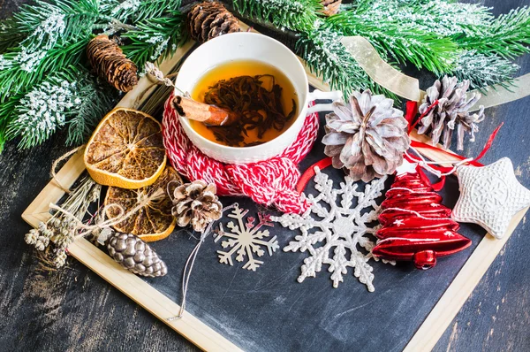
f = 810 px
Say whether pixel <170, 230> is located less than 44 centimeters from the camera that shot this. no
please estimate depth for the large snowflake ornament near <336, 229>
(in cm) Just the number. 58.8
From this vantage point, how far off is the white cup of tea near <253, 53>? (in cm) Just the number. 58.9
